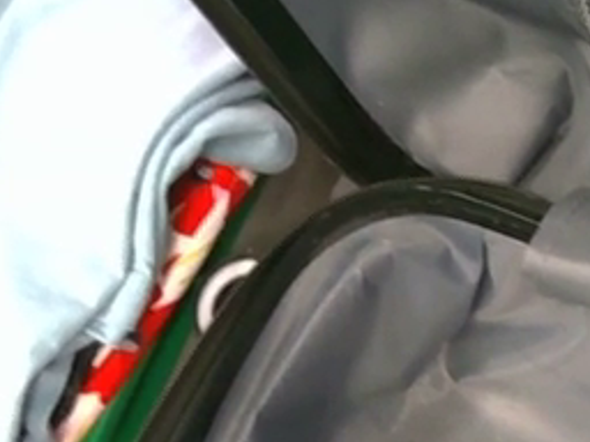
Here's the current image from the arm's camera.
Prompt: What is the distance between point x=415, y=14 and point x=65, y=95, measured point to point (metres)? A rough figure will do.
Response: Just about 0.15 m.

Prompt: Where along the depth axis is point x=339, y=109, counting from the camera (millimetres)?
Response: That's 374 mm.

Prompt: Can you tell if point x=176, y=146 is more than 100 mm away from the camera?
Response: yes

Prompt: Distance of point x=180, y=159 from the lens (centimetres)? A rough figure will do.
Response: About 35 cm from the camera.

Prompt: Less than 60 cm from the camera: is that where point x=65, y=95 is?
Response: yes

